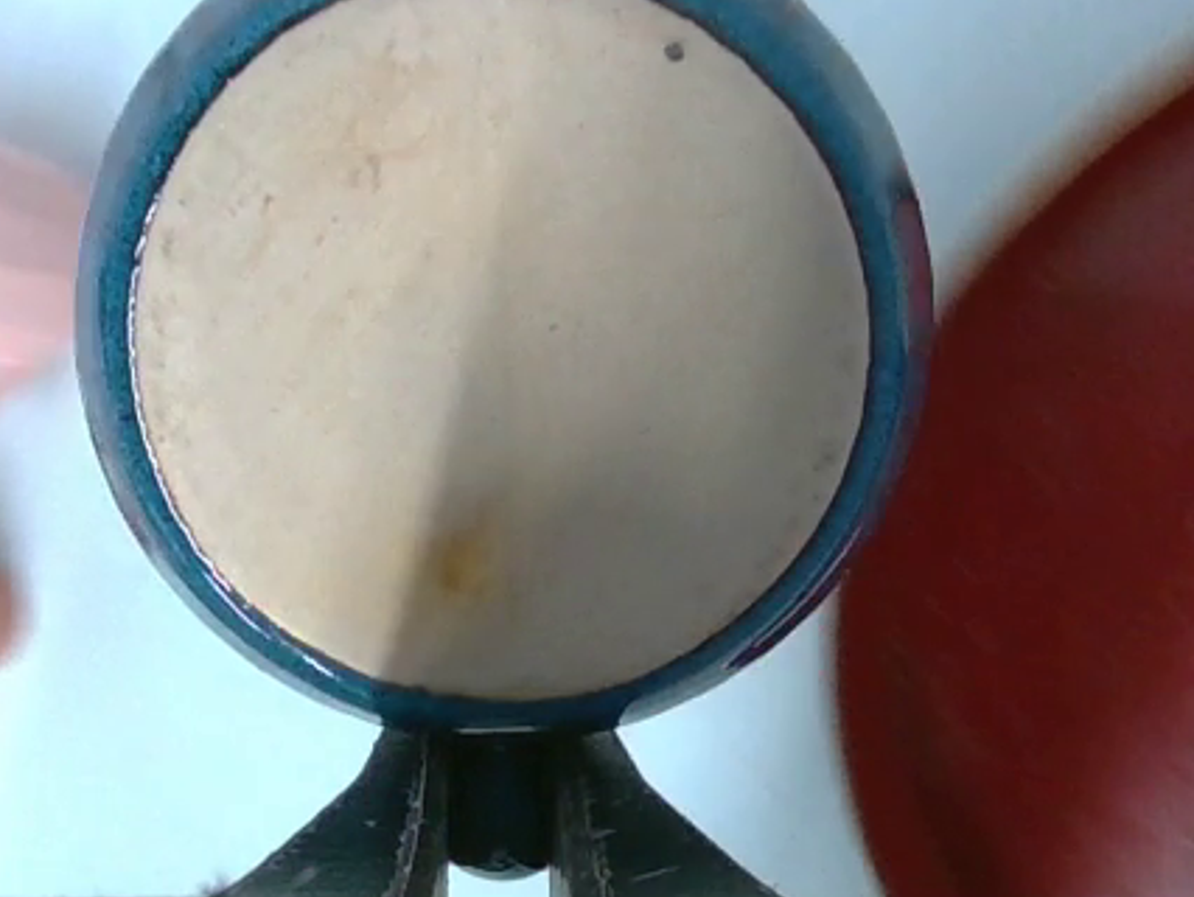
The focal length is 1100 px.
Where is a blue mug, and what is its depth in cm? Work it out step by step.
Location: (738, 26)
Edges: (77, 319), (929, 319)
Size in pixels = 929 - 77 = 852 px
Physical size ≈ 7.4 cm
Distance from the camera = focal length × physical size / size in pixels = 1100 × 7.4 / 852 = 9.6 cm
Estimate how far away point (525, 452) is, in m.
0.096
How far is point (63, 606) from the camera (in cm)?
47.0
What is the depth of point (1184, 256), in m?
0.259
